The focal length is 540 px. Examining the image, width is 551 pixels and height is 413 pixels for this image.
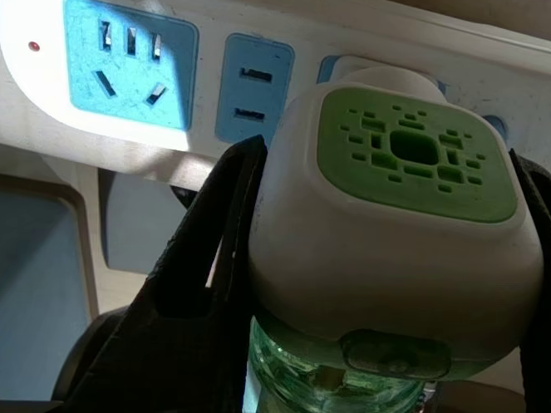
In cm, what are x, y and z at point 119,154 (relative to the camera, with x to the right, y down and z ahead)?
(-6.2, -2.2, 22.5)

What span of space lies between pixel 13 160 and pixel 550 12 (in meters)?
1.227

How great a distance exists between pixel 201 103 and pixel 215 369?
0.305 feet

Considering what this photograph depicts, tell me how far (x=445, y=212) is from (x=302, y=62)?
0.071 m

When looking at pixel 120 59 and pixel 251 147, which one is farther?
pixel 120 59

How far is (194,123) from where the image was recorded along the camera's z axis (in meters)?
0.153

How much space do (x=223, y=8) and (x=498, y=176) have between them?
3.16 inches

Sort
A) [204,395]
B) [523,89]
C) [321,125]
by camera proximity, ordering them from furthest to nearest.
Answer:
1. [523,89]
2. [321,125]
3. [204,395]

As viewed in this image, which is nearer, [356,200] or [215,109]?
[356,200]

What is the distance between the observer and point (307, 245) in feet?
0.261

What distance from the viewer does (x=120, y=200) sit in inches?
36.04

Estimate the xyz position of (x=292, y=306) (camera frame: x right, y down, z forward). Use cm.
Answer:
(0.3, 1.5, 8.2)

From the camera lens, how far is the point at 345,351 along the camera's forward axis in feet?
0.272

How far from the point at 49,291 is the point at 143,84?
3.725ft

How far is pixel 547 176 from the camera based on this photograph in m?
0.099

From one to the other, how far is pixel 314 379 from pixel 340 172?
39 millimetres

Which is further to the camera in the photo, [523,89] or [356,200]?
[523,89]

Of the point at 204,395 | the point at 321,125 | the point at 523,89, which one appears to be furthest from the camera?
the point at 523,89

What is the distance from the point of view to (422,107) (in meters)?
0.098

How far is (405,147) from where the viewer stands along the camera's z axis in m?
0.093

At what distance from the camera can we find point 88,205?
4.101 ft

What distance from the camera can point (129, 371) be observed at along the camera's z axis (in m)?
0.070

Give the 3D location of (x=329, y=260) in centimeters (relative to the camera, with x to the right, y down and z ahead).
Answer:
(0.8, 0.8, 7.9)
